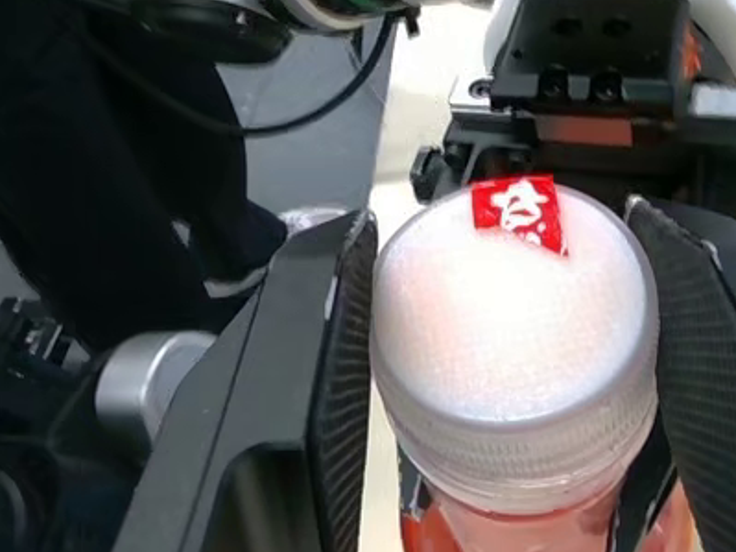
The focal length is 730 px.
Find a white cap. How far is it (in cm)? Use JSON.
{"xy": [515, 349], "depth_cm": 8.5}
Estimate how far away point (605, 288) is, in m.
0.087
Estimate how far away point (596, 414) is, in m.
0.082
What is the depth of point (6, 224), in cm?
68.9
